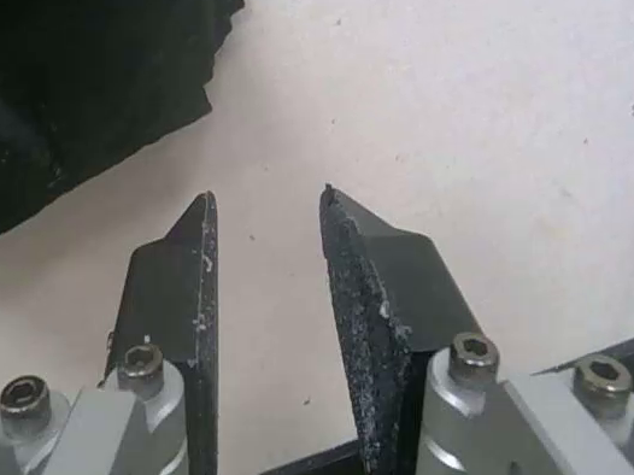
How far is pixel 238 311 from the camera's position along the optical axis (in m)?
0.46

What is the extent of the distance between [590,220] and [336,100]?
218mm

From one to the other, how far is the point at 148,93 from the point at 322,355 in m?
0.26

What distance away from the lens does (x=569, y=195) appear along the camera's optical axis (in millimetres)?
461

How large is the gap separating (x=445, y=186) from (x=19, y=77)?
29.1 centimetres

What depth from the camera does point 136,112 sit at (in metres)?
0.30

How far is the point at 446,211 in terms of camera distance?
1.466 ft

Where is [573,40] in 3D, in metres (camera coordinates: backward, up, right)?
(-0.396, 0.094, 0.158)

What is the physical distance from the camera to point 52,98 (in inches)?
10.77

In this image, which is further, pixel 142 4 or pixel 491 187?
pixel 491 187

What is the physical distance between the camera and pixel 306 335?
487mm

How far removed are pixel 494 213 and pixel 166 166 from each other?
242 mm

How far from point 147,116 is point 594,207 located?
0.34m

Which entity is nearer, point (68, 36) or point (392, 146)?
point (68, 36)

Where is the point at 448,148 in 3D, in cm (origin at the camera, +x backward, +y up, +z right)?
(-42.0, 4.6, 8.8)

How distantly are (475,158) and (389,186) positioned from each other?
6.0cm

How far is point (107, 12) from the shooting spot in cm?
27.0

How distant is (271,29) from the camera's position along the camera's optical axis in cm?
35.3

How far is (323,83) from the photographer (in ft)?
1.24

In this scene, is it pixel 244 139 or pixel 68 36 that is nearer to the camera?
pixel 68 36

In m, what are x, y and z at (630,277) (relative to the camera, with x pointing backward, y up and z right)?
(-0.517, -0.024, 0.250)
